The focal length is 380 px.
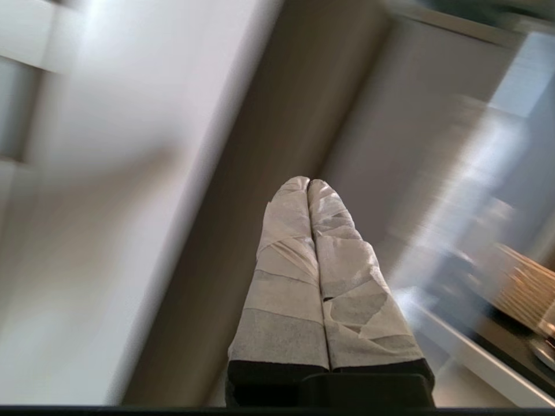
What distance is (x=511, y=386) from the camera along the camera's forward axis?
26.59 inches

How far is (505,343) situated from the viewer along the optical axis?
30.04 inches

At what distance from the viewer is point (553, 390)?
673 mm

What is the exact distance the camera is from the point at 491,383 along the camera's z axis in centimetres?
69.6
